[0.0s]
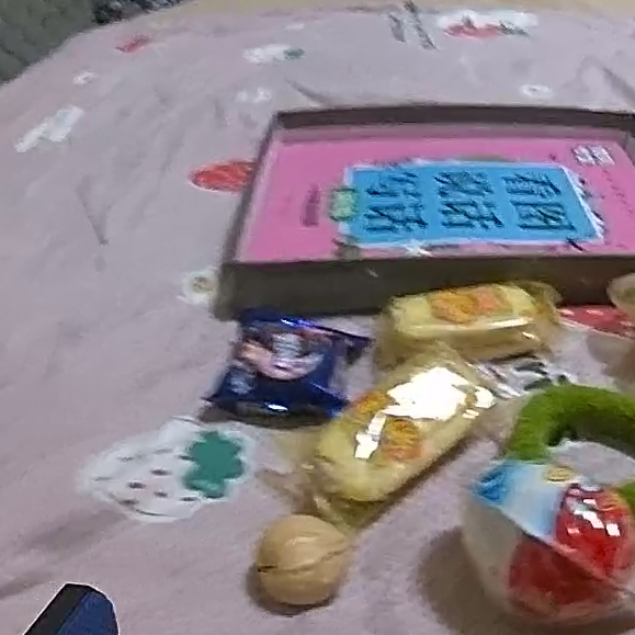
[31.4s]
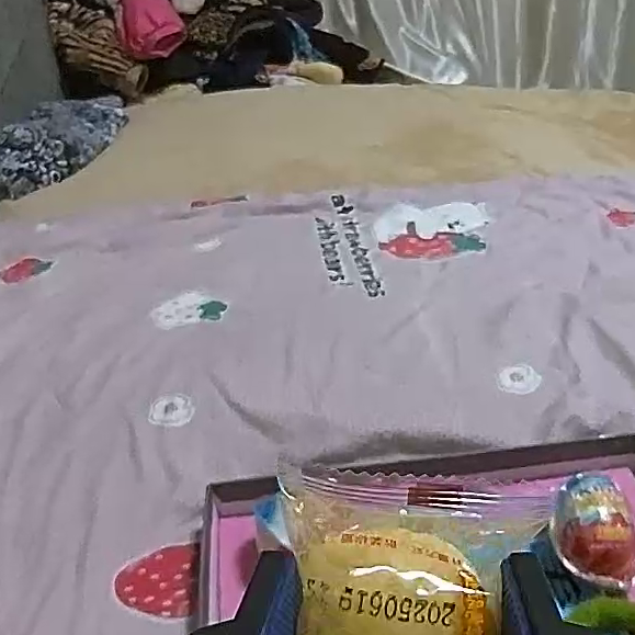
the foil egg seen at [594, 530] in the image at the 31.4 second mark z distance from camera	37 cm.
